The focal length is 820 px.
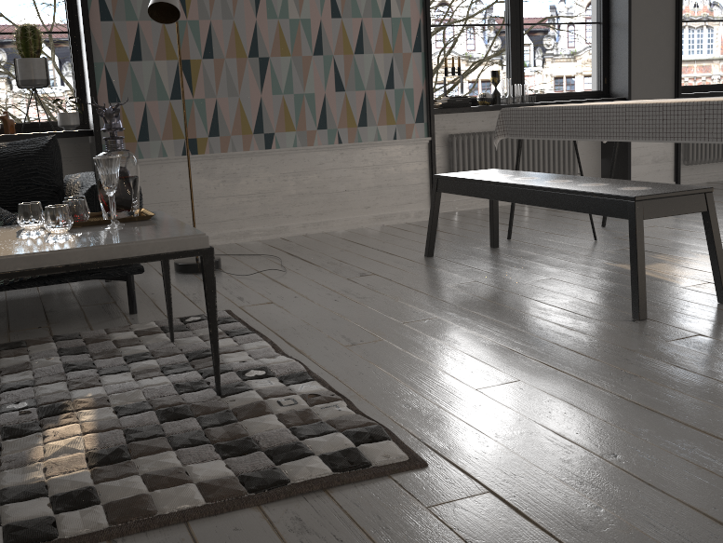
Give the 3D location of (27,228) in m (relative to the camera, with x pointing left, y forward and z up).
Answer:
(1.09, 2.66, 0.14)

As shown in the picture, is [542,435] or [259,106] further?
[259,106]

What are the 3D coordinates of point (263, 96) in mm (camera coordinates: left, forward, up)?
(642, 5361, 1150)

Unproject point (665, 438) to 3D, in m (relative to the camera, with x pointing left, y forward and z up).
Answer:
(-0.75, 2.06, -0.41)

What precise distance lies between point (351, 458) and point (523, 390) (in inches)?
27.1

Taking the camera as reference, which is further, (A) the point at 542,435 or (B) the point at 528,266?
(B) the point at 528,266

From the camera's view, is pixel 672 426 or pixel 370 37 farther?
pixel 370 37

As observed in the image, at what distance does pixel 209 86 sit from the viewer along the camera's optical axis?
5.21m

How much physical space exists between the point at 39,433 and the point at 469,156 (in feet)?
15.2

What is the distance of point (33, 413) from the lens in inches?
93.5

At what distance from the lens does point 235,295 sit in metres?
3.86

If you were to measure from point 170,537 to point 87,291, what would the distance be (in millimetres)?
2676

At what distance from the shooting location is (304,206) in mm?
5598

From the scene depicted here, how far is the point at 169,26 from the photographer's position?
504 centimetres

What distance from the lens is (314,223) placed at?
563cm

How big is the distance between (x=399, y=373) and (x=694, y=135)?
1.80 metres

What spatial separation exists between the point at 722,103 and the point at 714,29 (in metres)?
49.2

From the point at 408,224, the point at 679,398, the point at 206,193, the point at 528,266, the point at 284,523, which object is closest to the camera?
the point at 284,523

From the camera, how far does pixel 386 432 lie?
211cm

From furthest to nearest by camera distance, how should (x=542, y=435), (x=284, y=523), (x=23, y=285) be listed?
(x=23, y=285) > (x=542, y=435) > (x=284, y=523)

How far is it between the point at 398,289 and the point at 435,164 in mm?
2296

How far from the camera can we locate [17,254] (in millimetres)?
2157

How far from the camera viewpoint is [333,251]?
4.88 metres
